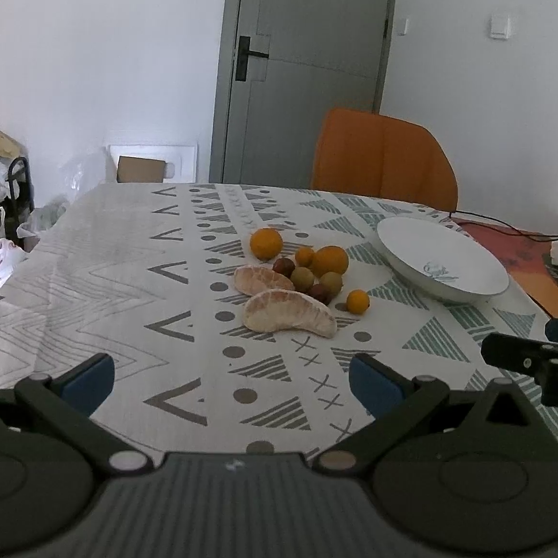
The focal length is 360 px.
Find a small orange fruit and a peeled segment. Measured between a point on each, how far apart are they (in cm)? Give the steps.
Small orange fruit: pixel (265, 242), depth ~ 40.7 cm
Peeled segment: pixel (275, 309), depth ~ 31.5 cm
Difference across the image ~ 6.7 cm
Depth difference = 40.7 - 31.5 = 9.2 cm
Total distance = sqrt(difference across the image**2 + depth difference**2) = sqrt(6.7**2 + 9.2**2) = 11.4 cm
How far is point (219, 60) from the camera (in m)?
1.483
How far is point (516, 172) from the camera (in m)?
0.841
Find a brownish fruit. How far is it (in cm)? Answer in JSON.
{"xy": [284, 265], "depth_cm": 37.4}
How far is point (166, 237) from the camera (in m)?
0.438
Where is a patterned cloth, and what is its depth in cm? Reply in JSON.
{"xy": [131, 276], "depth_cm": 35.8}
